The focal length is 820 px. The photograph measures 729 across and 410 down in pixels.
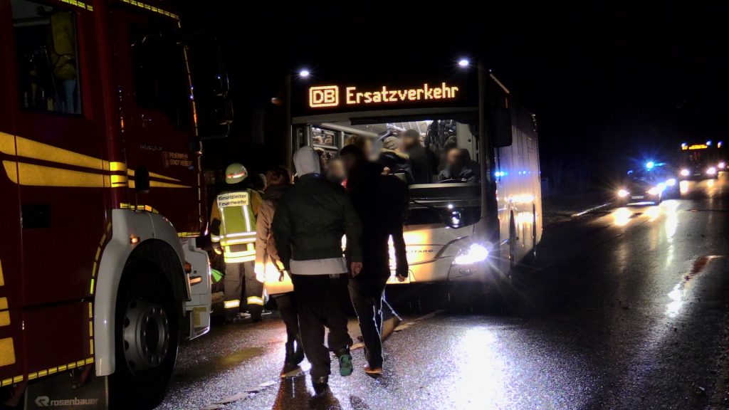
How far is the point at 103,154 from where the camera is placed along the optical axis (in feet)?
17.1

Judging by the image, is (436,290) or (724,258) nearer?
(436,290)

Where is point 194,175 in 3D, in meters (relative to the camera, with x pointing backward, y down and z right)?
(-6.53, -0.24, -1.36)

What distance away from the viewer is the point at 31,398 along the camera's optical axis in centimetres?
498

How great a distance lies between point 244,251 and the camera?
8.95 metres

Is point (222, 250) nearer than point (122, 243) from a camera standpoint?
No

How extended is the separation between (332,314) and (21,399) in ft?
7.32

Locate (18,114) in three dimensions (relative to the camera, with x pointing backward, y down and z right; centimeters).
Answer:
(-449, -50, -190)

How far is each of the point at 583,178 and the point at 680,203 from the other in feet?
70.9

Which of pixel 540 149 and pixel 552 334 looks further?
pixel 540 149

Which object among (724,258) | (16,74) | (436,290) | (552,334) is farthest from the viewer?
(724,258)

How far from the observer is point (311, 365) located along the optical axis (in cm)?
617

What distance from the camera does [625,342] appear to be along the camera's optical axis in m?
7.52

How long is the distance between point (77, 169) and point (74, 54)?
0.76 metres

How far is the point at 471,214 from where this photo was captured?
9.56 meters

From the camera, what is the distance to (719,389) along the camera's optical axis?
5.89 meters

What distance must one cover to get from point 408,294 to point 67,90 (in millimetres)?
7025

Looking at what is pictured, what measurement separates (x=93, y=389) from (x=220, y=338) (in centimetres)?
341

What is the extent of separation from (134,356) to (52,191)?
4.38 feet

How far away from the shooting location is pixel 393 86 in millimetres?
9844

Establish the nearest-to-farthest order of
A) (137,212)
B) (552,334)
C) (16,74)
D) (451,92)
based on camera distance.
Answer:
(16,74), (137,212), (552,334), (451,92)

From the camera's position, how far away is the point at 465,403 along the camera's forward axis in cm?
565

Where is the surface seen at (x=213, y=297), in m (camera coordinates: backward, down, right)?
(-12.08, 1.36, -2.23)
